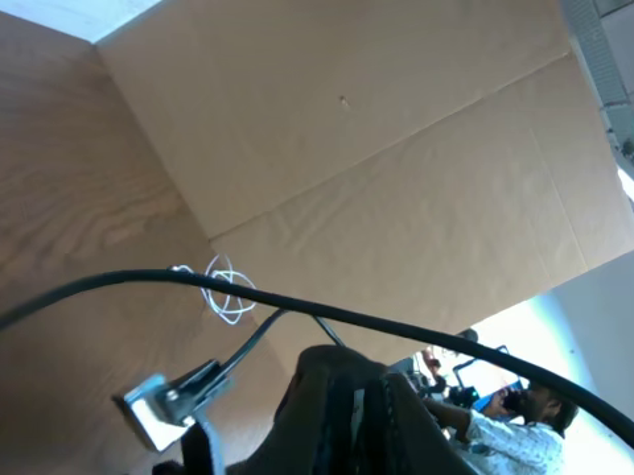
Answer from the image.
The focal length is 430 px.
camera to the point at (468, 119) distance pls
76.3 cm
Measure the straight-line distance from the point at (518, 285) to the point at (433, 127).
36.3 cm
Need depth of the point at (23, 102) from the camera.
58.8 cm
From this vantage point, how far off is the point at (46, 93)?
64.1 cm
